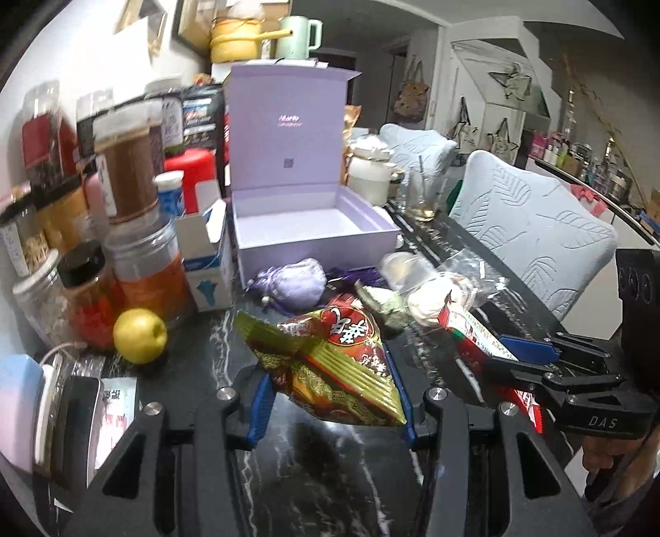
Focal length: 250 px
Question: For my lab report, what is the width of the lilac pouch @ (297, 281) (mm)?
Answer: about 53 mm

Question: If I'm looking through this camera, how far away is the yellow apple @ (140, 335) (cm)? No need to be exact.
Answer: about 18 cm

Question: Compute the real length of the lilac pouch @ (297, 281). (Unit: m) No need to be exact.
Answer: about 0.08 m

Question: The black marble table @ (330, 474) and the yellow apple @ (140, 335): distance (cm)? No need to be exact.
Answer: about 20 cm

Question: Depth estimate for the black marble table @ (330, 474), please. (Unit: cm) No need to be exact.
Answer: about 15 cm

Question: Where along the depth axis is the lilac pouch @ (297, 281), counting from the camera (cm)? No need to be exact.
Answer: about 28 cm

